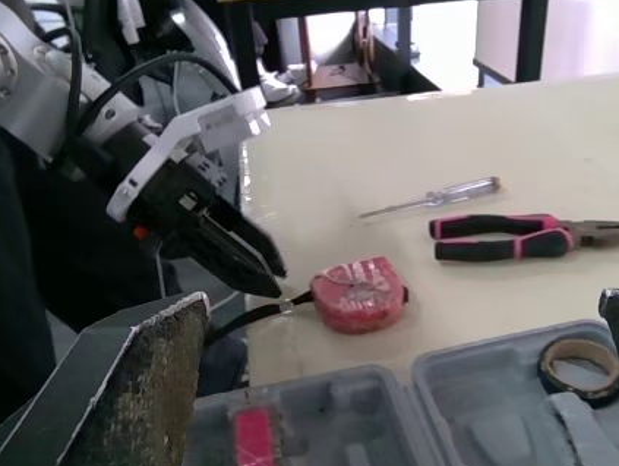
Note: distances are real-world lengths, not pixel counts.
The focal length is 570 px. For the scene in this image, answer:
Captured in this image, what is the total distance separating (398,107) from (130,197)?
447 millimetres

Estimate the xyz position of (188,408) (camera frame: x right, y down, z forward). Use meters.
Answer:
(-0.019, 0.028, 0.090)

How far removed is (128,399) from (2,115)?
0.351 metres

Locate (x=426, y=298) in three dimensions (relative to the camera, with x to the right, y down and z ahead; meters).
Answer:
(0.079, 0.044, 0.379)

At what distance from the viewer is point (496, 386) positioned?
0.963 ft

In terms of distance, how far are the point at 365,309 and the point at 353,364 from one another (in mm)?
37

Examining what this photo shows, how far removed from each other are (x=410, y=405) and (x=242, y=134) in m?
0.197

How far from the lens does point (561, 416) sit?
0.869ft

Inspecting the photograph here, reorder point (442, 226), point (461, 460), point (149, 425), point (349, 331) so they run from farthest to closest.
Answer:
point (442, 226)
point (349, 331)
point (461, 460)
point (149, 425)

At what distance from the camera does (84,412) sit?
0.201 feet

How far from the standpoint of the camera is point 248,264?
1.230 ft

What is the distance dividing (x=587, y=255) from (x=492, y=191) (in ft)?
0.392

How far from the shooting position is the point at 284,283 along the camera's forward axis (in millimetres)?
417

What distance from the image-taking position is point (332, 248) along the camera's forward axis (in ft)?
1.475

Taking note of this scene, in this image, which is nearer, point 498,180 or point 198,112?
point 198,112

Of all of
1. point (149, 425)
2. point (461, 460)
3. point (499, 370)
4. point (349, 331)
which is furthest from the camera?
point (349, 331)

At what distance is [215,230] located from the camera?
14.58 inches

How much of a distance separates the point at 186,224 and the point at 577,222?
0.918 feet

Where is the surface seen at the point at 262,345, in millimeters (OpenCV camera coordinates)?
(-30, 71, 363)

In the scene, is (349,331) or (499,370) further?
(349,331)

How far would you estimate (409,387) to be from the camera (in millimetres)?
288

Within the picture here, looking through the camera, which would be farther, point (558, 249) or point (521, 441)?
point (558, 249)

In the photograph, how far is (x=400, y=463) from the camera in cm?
25.3
